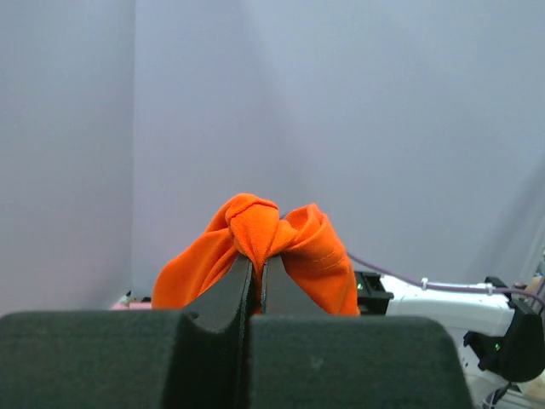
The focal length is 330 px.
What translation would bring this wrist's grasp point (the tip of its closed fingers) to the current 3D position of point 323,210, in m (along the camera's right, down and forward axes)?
(0.127, -0.013, 0.683)

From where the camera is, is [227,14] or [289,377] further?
[227,14]

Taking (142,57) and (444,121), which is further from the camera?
(142,57)

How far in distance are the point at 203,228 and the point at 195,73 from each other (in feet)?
1.311

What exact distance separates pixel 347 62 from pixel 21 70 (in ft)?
1.989

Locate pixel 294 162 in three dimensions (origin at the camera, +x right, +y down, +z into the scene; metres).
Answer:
(0.047, -0.112, 0.809)

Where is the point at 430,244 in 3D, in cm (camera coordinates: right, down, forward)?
(38.0, 8.6, 80.8)

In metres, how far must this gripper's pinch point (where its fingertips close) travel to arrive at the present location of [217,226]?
0.022

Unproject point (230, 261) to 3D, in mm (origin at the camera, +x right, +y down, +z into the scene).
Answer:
(-18, 21, 136)

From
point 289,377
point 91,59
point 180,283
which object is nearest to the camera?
point 289,377

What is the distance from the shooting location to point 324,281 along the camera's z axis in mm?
142

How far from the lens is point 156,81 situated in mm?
811

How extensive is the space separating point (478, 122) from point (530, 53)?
0.147m

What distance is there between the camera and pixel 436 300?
1.467 feet

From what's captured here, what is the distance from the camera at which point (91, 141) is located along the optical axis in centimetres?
73.6

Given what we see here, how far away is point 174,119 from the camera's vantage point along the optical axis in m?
0.835

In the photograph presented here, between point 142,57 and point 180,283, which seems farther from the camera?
point 142,57

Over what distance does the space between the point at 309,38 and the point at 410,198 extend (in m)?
0.426

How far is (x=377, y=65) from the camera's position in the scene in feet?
2.309

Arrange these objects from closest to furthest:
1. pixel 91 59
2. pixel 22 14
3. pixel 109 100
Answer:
pixel 22 14 < pixel 91 59 < pixel 109 100

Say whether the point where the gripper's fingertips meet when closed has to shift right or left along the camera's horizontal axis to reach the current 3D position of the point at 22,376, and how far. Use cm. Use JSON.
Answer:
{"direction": "left", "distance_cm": 1.6}

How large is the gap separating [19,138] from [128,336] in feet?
2.314

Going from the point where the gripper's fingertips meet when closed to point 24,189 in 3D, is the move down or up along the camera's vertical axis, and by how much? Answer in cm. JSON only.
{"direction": "up", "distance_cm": 5.4}

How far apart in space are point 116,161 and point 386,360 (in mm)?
913

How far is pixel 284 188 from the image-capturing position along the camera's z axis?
835 millimetres

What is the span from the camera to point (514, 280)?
0.802 m

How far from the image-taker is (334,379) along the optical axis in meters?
0.029
